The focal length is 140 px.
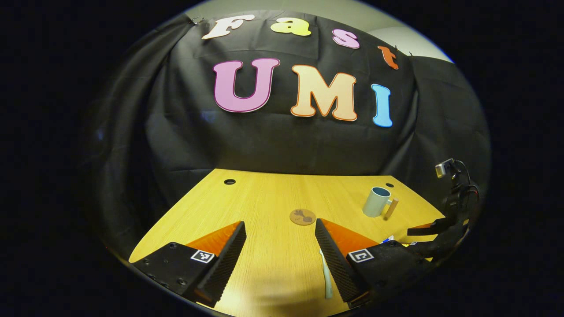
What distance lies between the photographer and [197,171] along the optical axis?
23.94 inches

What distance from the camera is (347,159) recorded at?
2.173 ft

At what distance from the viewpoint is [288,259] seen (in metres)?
0.230

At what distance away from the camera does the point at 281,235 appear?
1.002 feet

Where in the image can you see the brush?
[327, 277]

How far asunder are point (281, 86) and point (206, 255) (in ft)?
2.098

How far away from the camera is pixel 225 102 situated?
53.7 centimetres

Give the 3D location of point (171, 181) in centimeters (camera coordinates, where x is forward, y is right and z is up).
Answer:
(55.7, -56.8, -11.9)

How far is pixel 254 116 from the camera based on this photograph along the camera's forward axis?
57.1 cm

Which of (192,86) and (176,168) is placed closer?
(192,86)

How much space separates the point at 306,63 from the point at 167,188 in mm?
991

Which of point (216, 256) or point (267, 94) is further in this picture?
point (267, 94)

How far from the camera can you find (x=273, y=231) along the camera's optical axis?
31.8 cm

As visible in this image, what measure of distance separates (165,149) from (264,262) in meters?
0.684

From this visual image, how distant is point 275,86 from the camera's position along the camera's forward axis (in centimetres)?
52.5

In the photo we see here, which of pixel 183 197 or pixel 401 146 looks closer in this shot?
pixel 183 197

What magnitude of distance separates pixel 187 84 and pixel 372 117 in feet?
3.134

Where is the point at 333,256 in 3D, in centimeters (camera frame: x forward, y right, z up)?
(7.7, 3.9, -8.1)
